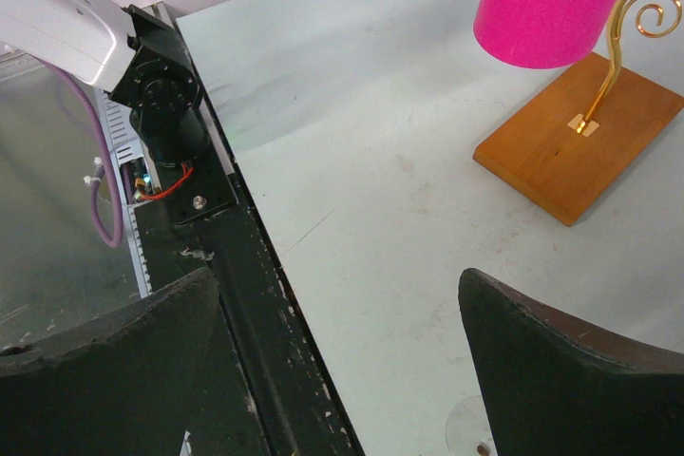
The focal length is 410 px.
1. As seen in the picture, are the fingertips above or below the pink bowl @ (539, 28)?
below
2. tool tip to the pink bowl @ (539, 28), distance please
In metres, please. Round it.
0.21 metres
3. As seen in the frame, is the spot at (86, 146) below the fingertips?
no
